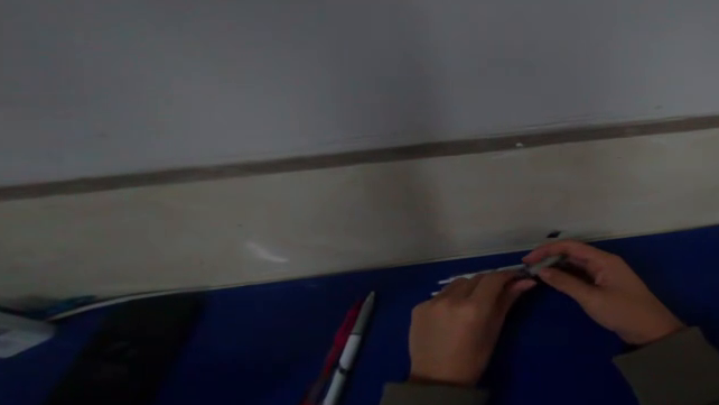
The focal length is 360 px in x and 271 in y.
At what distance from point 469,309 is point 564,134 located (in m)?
0.19

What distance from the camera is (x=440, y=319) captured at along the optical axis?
0.28 m

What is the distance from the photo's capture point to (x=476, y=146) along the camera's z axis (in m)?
0.26

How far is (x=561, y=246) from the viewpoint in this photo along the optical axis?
0.29 meters

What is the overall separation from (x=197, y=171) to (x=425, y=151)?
0.533ft

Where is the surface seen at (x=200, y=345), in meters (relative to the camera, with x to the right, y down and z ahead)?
(-0.140, 0.182, 0.437)

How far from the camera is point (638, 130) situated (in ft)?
0.73

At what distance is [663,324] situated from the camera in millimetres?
224

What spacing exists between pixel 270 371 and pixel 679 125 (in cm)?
47.1

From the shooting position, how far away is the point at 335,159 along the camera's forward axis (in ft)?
0.95

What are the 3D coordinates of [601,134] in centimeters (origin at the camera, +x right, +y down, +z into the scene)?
(17.4, -6.9, 23.1)

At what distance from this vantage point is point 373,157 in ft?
0.93

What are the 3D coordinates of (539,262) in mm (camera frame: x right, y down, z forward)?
(159, 74, 304)

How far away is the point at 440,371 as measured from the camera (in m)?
0.27

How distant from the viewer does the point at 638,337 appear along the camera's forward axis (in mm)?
230

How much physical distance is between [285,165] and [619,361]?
1.065 feet
